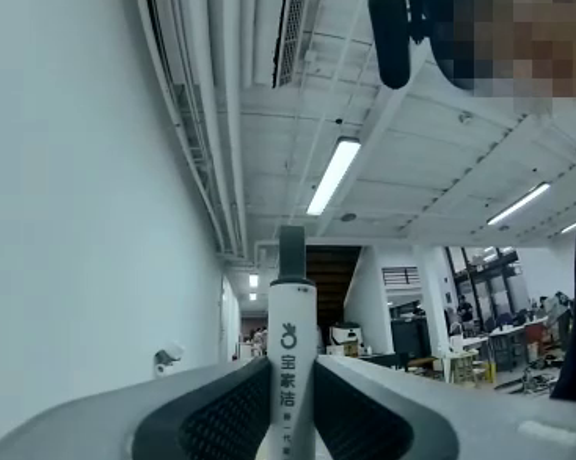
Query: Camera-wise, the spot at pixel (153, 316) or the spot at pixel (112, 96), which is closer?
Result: That would be the spot at pixel (112, 96).
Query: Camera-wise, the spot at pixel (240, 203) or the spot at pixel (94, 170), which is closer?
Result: That would be the spot at pixel (94, 170).
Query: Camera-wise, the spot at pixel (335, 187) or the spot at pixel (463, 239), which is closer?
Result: That would be the spot at pixel (335, 187).
